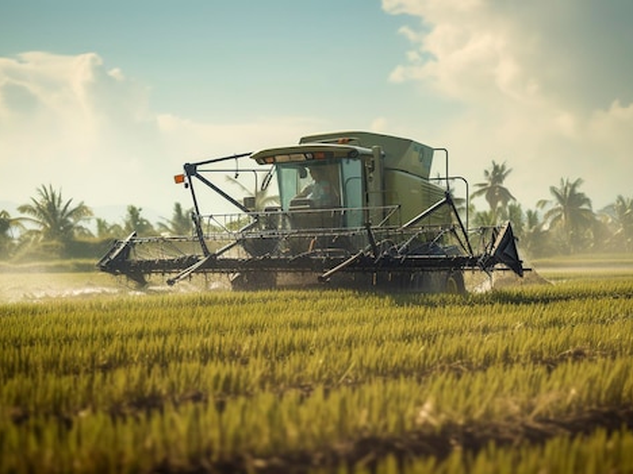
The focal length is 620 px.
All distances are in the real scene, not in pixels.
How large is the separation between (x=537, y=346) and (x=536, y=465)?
2.77 m

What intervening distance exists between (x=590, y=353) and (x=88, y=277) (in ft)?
64.5

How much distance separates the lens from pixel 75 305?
8.41 meters

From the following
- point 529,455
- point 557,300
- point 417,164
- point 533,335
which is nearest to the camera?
point 529,455

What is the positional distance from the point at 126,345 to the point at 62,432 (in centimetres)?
213

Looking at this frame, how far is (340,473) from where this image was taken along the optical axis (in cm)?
232

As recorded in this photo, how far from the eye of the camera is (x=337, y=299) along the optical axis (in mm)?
8630

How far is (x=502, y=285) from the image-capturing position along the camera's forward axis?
15940mm

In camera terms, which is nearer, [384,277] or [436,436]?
[436,436]

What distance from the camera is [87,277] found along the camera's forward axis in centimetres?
2173

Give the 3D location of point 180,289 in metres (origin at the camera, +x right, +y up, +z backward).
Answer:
(-2.76, -1.07, -12.65)

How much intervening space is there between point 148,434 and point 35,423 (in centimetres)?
64

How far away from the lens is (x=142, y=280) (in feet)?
39.3

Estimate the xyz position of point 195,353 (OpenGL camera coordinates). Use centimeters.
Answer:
(-95, -91, -488)

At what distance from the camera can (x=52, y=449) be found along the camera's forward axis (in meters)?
2.62

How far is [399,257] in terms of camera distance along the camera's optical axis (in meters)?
9.38

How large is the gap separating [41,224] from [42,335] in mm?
37429

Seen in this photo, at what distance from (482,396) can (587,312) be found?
4.61 meters

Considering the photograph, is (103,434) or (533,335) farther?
(533,335)

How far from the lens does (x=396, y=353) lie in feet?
15.2

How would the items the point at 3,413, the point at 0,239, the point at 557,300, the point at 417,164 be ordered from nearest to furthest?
1. the point at 3,413
2. the point at 557,300
3. the point at 417,164
4. the point at 0,239

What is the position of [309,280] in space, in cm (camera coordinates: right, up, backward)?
(-13, -76, -1095)

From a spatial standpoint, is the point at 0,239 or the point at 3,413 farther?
the point at 0,239
